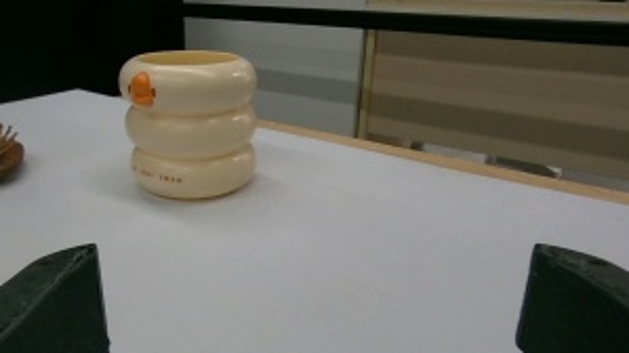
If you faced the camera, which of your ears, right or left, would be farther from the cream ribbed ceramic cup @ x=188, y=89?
Left.
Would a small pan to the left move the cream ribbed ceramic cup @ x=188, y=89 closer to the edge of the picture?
No.
